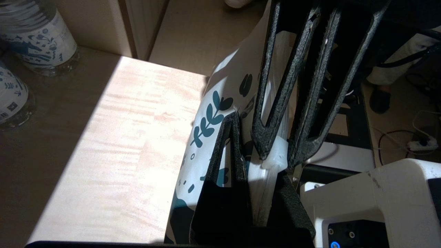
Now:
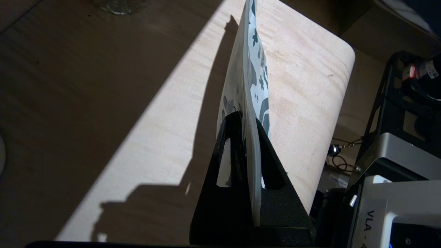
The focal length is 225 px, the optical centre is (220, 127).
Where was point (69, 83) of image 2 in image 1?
out of view
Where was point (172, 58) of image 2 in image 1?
[64, 153]
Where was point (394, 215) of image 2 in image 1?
[321, 219]
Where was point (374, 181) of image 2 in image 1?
[305, 189]
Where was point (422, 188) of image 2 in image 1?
[330, 191]
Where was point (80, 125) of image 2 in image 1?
out of view
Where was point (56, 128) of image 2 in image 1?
out of view
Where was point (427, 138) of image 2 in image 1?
[347, 131]
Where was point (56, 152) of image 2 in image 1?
out of view
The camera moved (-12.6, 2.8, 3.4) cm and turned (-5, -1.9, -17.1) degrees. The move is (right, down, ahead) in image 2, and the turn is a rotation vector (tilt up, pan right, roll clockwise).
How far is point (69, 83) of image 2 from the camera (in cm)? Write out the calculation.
In image 1: out of view, so can't triangulate
Depth by eye ≈ 20.9 cm
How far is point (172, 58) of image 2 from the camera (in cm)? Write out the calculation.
In image 1: (64, 153)
Lens distortion: small
With the camera's turn undone = (64, 153) rotated by (5, 1.9, 17.1) degrees = (76, 88)
Disparity in x = 76 - 172 = -96 px
Pixels from centre = 76 - 220 = -144 px
Depth = (focal length · move right - pixels from centre · move ahead) / disparity = (225 · (-12.6) - (-144) · 3.4) / (-96) = (-2835 - (-489.6)) / (-96) = -2345.4 / (-96) = 24.4 cm
